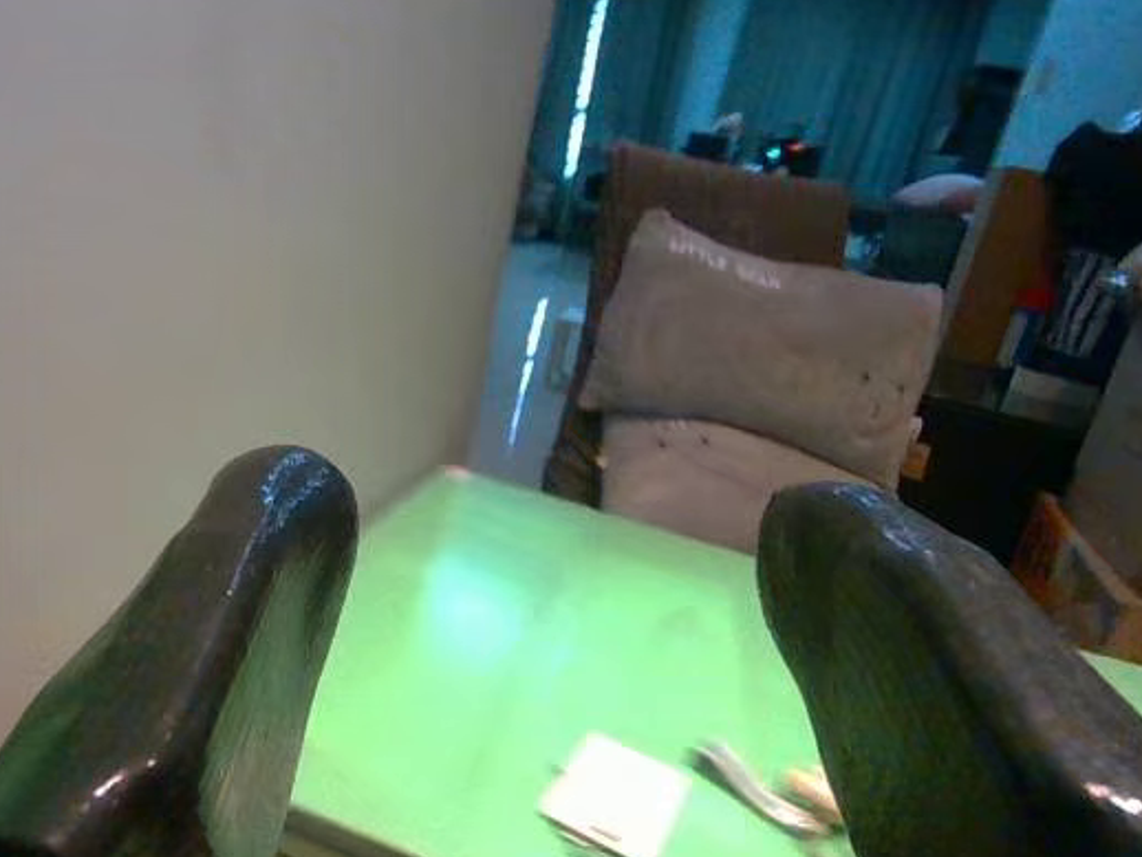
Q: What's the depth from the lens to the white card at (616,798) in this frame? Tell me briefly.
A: That's 43.7 centimetres.
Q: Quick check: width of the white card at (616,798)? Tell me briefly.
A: I'd estimate 5.7 centimetres.
